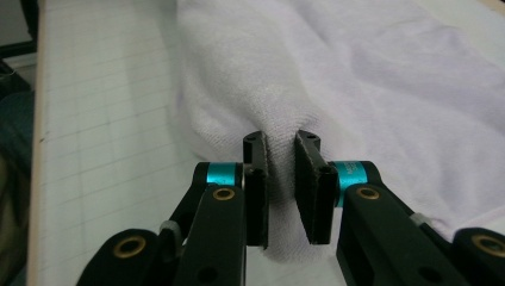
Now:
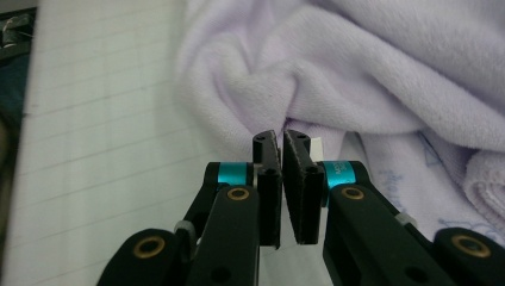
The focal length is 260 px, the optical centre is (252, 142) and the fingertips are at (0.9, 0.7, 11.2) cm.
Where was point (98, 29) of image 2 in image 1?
[95, 71]
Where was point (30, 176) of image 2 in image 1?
[49, 186]
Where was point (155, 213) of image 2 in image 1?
[154, 217]
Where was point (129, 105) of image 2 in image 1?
[126, 128]
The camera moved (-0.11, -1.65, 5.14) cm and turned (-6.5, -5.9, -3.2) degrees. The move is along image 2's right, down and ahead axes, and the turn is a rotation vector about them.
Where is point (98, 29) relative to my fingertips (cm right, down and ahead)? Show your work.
In image 1: (95, 71)
Lens distortion: small
With the camera's turn undone = (95, 71) rotated by (6.5, 5.9, 3.2) degrees = (129, 35)
Parallax in x = 129 - 98 = 31 px
Pixels from centre = 129 - 252 = -123 px
Depth = (focal length * move right - pixels from centre * move ahead) / parallax = (260 * (-0.11) - (-123) * 5.14) / 31 = (-28.6 - (-632.22)) / 31 = 603.62 / 31 = 19.5 cm
Right of the camera ≈ -11.7 cm
Down from the camera ≈ -8.6 cm
Offset = (right, down, depth) - fingertips = (-11.7, -8.6, 19.5) - (0.9, 0.7, 11.2) = (-12.6, -9.3, 8.3) cm
Between the fingers? no
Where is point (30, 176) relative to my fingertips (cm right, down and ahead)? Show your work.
In image 1: (49, 186)
Lens distortion: small
With the camera's turn undone = (49, 186) rotated by (6.5, 5.9, 3.2) degrees = (90, 144)
Parallax in x = 90 - 30 = 60 px
Pixels from centre = 90 - 252 = -162 px
Depth = (focal length * move right - pixels from centre * move ahead) / parallax = (260 * (-0.11) - (-162) * 5.14) / 60 = (-28.6 - (-832.68)) / 60 = 804.08 / 60 = 13.4 cm
Right of the camera ≈ -11.6 cm
Down from the camera ≈ 1.8 cm
Offset = (right, down, depth) - fingertips = (-11.6, 1.8, 13.4) - (0.9, 0.7, 11.2) = (-12.5, 1.1, 2.2) cm
Between the fingers? no
